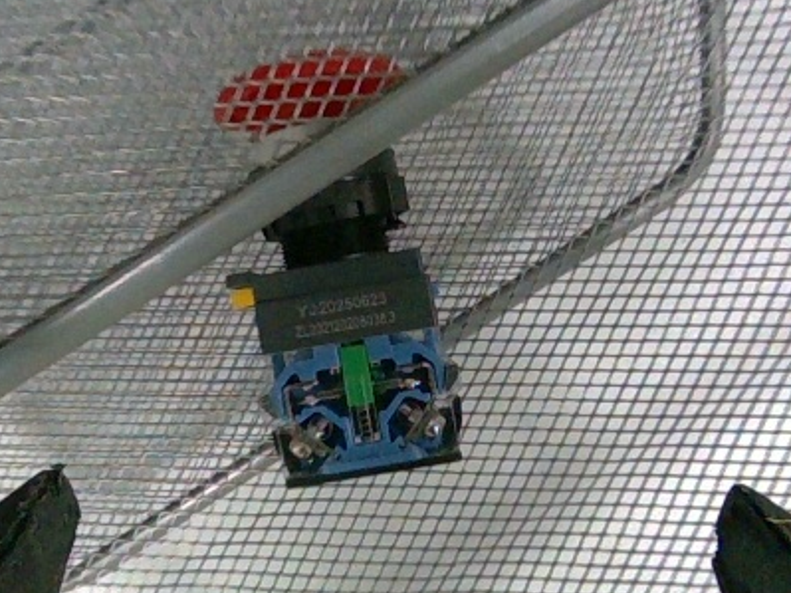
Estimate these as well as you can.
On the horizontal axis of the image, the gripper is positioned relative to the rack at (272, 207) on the right.
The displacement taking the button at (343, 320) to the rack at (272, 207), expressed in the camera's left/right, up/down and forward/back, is 11 mm to the left, 16 mm up and 33 mm back.
